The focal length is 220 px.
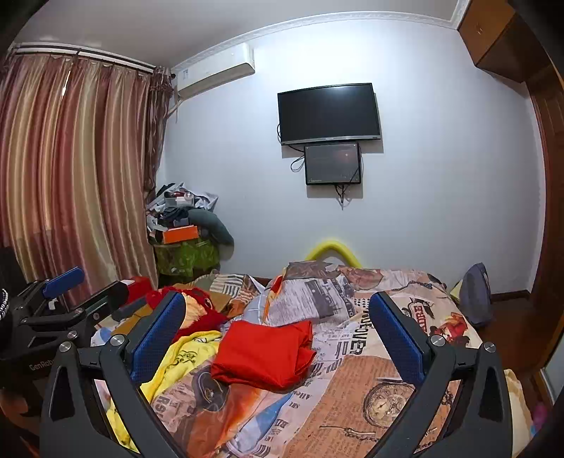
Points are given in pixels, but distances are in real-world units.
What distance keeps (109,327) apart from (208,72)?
2044mm

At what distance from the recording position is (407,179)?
1.273 metres

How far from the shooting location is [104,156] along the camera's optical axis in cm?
128.4

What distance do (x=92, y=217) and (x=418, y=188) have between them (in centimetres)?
239.0

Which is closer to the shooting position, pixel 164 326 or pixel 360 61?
pixel 164 326

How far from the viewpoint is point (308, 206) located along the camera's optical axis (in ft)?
5.208

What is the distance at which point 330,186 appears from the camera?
1495 millimetres

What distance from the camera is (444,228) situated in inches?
48.23

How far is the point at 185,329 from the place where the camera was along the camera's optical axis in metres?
0.615

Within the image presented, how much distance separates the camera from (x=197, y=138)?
72.12 inches

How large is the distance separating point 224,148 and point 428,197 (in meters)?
1.668

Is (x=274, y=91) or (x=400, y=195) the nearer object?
(x=400, y=195)

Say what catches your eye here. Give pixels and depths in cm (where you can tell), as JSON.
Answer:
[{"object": "grey bag", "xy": [476, 292]}, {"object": "crumpled yellow shirt", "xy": [176, 363], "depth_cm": 43.7}, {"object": "folded red garment", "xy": [262, 352], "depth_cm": 49.8}]

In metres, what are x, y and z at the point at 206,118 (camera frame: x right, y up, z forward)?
(-0.639, 1.061, 1.757)

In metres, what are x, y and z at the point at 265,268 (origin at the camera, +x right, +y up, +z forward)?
(-0.080, -0.308, 1.831)

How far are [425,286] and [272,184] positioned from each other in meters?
1.290

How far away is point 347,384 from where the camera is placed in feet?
1.195
